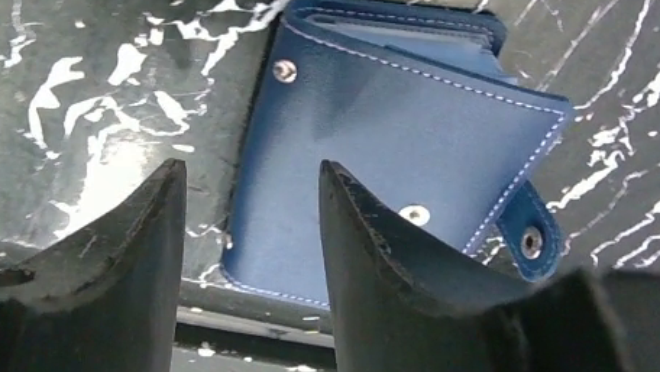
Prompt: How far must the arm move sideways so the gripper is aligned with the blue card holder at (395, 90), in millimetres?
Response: right 38

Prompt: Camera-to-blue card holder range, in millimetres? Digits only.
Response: 152

